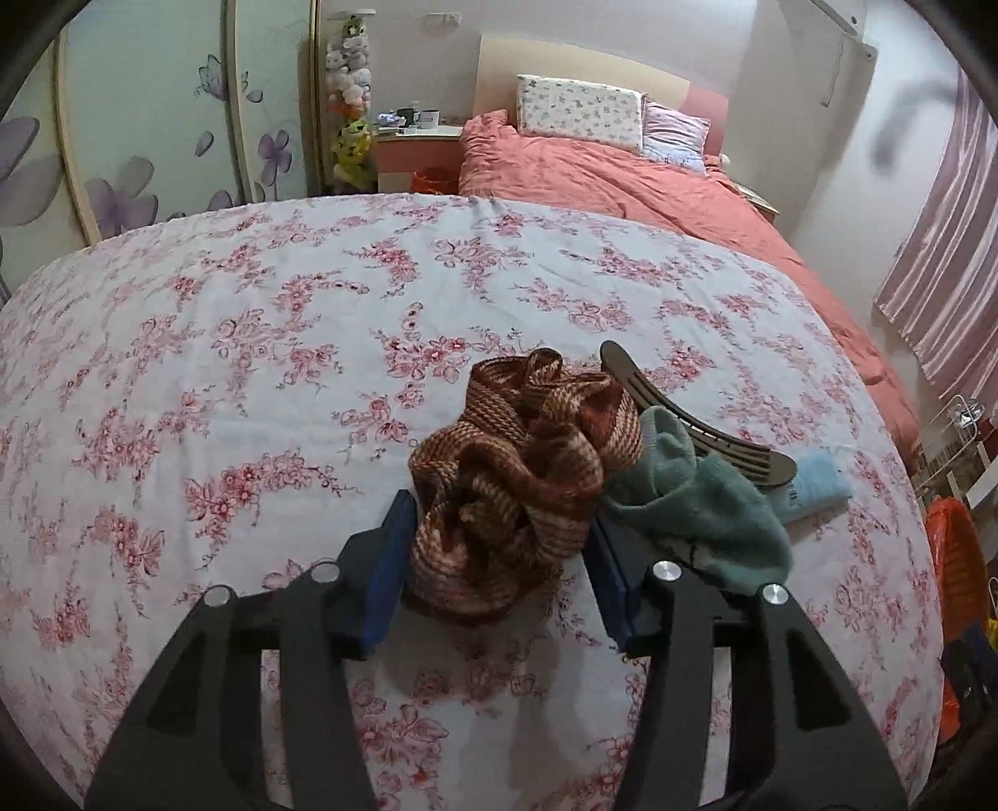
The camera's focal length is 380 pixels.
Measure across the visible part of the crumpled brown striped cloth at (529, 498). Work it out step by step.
Actual span: about 5.3 cm
Edge pixels: (429, 436), (587, 535)
Span in the image = sqrt((587 - 429)^2 + (535 - 436)^2) = 186 px
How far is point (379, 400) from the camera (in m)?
0.155
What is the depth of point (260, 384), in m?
0.153
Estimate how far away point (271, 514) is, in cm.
11.8
